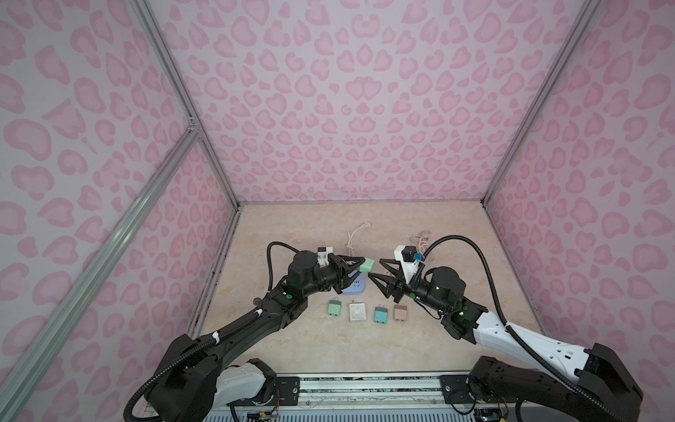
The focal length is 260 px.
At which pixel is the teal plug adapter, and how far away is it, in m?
(380, 315), 0.872 m
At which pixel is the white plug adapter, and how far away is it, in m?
(358, 312), 0.871 m
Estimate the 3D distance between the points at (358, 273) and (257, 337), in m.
0.32
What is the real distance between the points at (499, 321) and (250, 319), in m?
0.51
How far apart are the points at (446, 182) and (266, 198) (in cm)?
83.8
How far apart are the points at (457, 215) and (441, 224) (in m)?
0.10
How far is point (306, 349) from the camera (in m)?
0.84
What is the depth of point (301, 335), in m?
0.85
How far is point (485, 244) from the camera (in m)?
1.08
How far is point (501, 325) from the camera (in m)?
0.54
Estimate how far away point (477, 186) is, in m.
1.21
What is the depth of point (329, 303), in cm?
89.9
